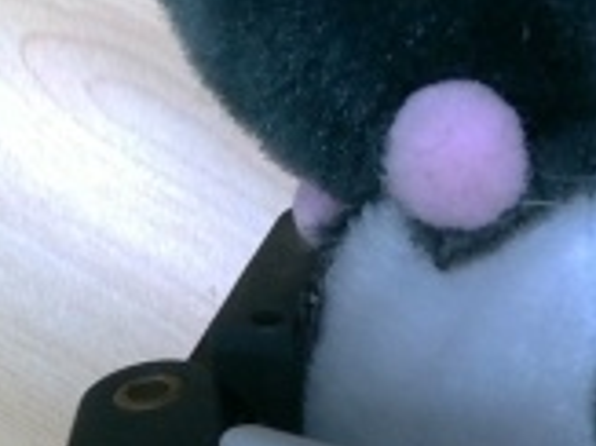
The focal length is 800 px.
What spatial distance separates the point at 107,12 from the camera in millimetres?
231

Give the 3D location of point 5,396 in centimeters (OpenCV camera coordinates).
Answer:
(-8.1, 5.0, 24.9)

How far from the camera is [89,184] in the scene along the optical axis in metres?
0.237

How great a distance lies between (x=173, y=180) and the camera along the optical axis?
231mm

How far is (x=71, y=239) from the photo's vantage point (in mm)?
240

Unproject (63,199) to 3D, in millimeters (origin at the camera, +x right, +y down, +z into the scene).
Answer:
(-63, -7, 239)

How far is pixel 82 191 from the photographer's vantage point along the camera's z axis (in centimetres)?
23.7

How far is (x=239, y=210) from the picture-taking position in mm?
228

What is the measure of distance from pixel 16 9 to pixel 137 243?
7.1cm

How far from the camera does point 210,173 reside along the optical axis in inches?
9.01

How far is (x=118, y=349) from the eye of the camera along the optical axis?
0.240 meters
